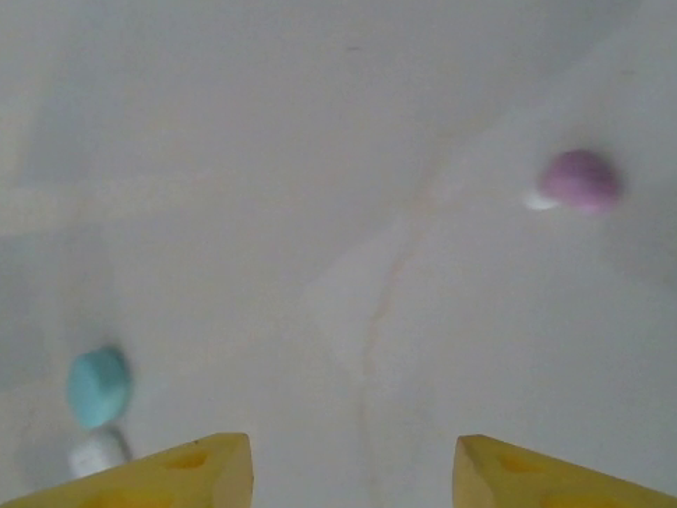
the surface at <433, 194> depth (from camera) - 20.8 centimetres.
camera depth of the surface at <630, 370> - 17.7 centimetres.
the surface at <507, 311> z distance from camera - 19.8 centimetres.
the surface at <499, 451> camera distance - 8.2 centimetres.
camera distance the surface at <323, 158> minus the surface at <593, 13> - 7.3 centimetres.
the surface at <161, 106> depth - 29.8 centimetres.
